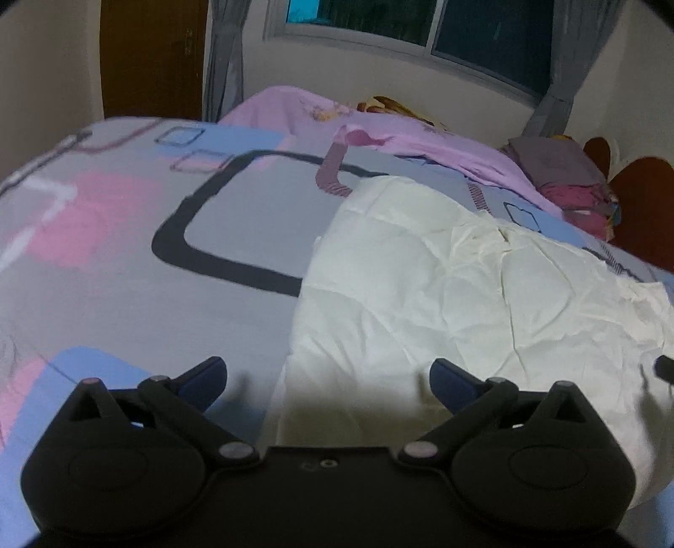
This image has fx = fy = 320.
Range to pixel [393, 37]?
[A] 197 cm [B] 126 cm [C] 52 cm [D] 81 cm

[B]

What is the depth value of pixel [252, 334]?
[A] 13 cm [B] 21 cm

[B]

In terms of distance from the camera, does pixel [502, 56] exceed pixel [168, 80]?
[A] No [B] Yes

[A]

